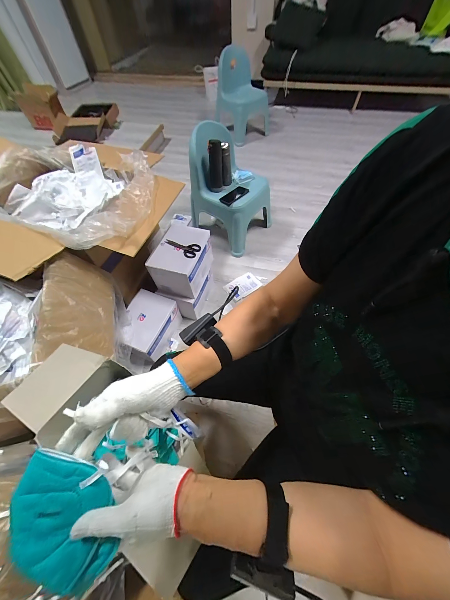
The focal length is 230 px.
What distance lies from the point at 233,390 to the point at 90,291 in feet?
1.828

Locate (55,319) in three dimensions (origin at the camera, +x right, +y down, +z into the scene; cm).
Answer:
(-45.1, 5.2, 60.1)

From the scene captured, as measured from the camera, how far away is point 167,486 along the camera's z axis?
264mm

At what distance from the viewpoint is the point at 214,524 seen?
0.240 metres

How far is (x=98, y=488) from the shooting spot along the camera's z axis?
25.9 centimetres

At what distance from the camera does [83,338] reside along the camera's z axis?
63.1cm

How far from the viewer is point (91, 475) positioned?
0.261 m

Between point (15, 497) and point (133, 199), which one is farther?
point (133, 199)

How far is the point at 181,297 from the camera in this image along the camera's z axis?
42.11 inches

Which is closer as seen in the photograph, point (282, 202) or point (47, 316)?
point (47, 316)

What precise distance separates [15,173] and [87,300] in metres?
0.791

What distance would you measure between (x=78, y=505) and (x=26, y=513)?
5.3 cm

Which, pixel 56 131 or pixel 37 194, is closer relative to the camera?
pixel 37 194

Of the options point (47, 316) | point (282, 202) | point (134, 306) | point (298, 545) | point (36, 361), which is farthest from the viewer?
point (282, 202)

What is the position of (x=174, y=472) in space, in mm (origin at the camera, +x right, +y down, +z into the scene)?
(-64, 217, 284)

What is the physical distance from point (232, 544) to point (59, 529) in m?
0.192

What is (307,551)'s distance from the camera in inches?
9.04

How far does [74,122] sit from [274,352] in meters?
2.737

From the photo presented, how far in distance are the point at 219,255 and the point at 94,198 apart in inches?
30.42

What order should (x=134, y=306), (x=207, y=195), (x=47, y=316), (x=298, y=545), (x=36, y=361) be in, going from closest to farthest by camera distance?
(x=298, y=545) < (x=36, y=361) < (x=47, y=316) < (x=134, y=306) < (x=207, y=195)

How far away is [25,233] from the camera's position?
0.742 metres

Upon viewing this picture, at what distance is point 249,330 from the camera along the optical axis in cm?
37.0

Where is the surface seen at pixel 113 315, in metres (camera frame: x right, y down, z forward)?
(-0.388, 0.055, 0.785)
